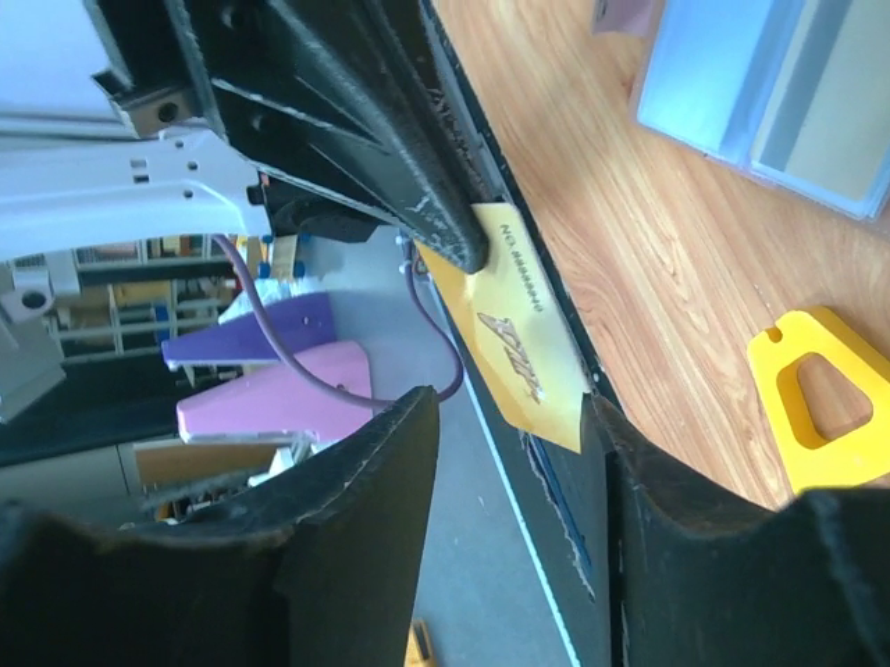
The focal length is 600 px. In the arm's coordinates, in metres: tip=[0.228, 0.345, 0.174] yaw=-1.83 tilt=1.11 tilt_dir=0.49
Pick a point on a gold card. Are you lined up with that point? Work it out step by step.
Gold card: at (501, 305)
Spot straight below the gripper: (817, 338)
Error right in the picture ~ -0.015 m
Error up in the picture ~ 0.022 m
Picture right, in the arm's axes = (cos(yaw), sin(yaw)) = (cos(-1.83), sin(-1.83)) = (-0.256, -0.967)
Picture up, in the arm's axes = (-sin(yaw), cos(yaw)) = (0.967, -0.256)
Move = error right * picture right + error up * picture up = -0.015 * (-0.256, -0.967) + 0.022 * (0.967, -0.256) = (0.025, 0.009) m
New position = tip + move = (0.228, 0.345) + (0.025, 0.009) = (0.253, 0.354) m
Distance to move = sqrt(0.025**2 + 0.009**2) = 0.027 m
Lined up (within 0.02 m)? 0.027 >= 0.02, so no
